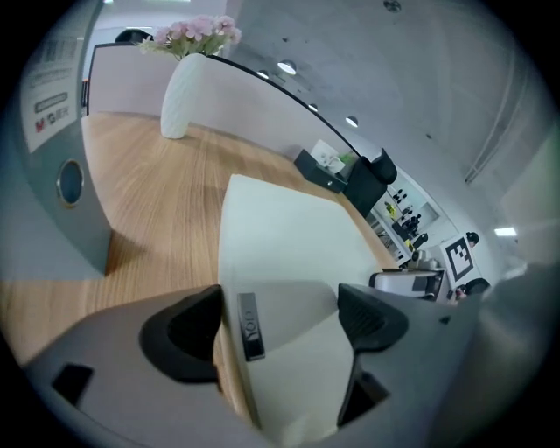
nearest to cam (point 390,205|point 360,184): point 360,184
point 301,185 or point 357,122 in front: point 301,185
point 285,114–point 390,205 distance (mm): 1671
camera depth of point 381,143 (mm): 3558
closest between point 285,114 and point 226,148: point 226,148
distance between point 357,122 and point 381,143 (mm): 1163
